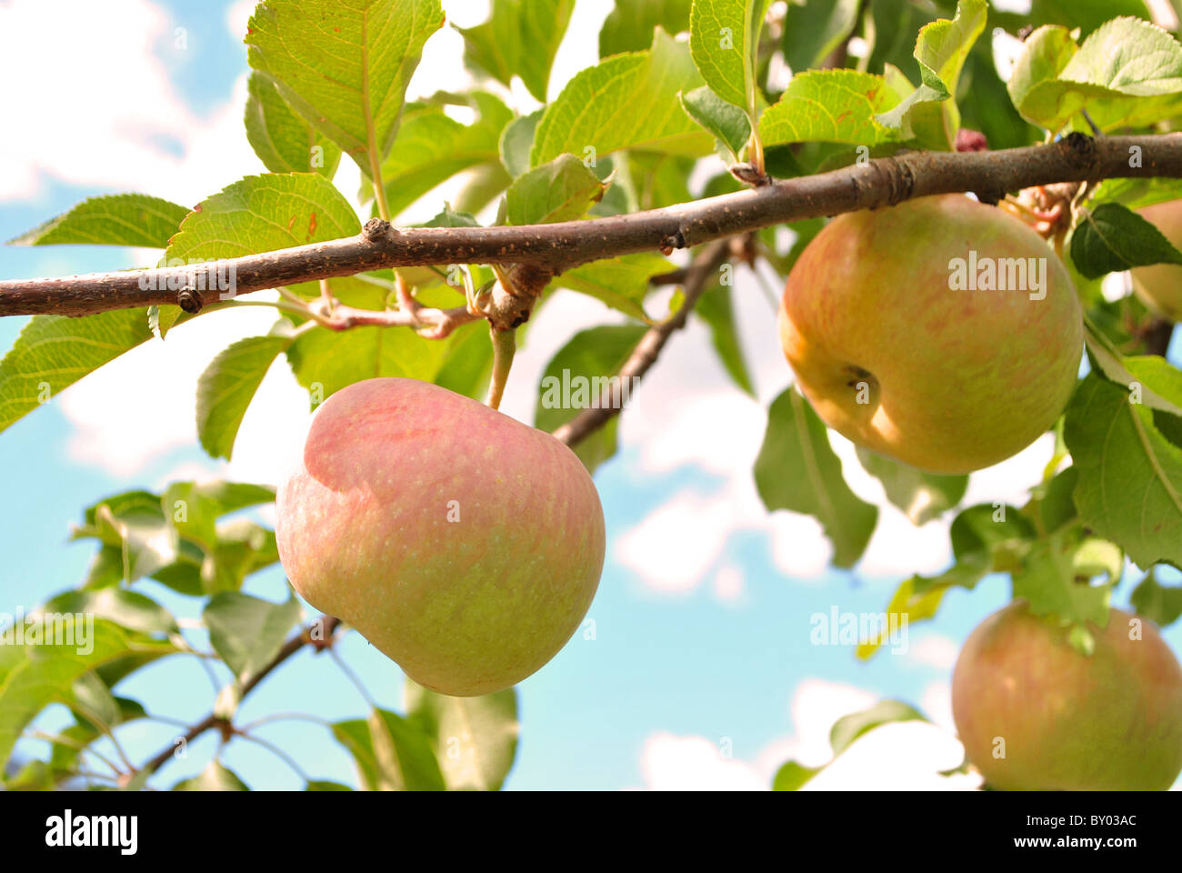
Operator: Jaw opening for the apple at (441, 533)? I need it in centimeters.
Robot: 7.0
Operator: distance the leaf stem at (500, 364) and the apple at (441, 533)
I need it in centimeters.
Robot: 6.0
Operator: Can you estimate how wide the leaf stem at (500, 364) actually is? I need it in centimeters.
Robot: 0.5
